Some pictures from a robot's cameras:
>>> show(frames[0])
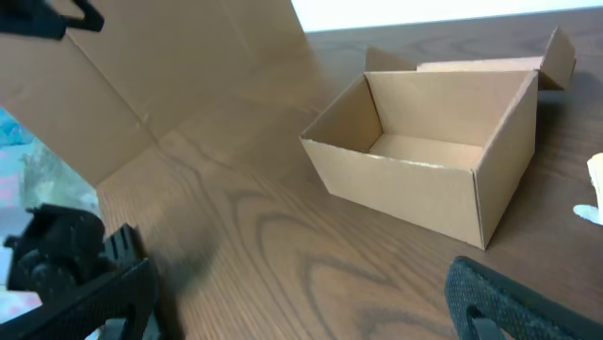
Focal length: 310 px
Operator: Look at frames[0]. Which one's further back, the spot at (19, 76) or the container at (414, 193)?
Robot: spot at (19, 76)
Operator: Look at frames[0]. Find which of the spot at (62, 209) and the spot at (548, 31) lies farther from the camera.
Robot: spot at (548, 31)
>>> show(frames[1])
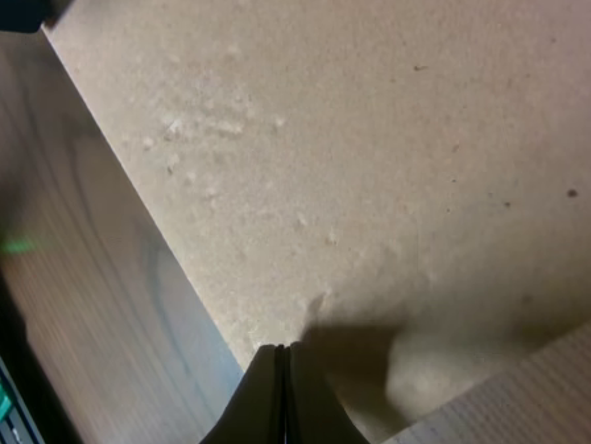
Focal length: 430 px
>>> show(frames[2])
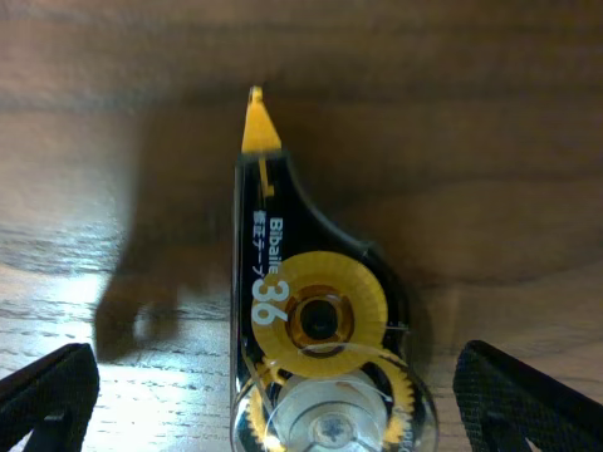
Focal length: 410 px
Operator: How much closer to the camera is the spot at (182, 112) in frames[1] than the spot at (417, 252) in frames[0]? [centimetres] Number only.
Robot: 18.0
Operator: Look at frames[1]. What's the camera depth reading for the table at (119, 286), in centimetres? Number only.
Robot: 29.0
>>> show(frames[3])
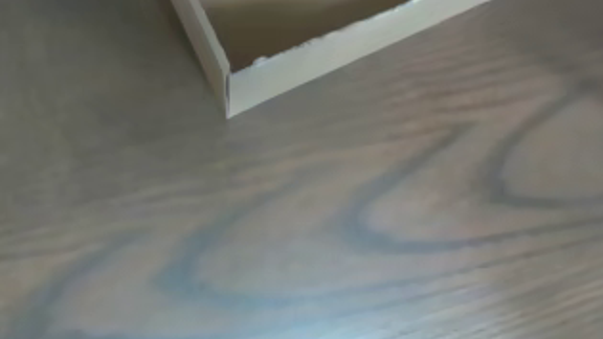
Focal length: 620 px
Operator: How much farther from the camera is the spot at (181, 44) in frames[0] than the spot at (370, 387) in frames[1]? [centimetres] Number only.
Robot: 75.9
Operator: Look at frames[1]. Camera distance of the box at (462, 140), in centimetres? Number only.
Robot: 8.8
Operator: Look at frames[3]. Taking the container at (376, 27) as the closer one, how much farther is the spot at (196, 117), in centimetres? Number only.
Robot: 5.2
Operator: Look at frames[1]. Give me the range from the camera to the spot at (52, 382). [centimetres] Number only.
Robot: 33.2
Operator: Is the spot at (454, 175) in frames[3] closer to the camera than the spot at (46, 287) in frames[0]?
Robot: No
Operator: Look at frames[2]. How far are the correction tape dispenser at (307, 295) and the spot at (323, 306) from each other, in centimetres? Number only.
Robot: 0.4
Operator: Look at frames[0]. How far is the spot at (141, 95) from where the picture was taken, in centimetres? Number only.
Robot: 83.4
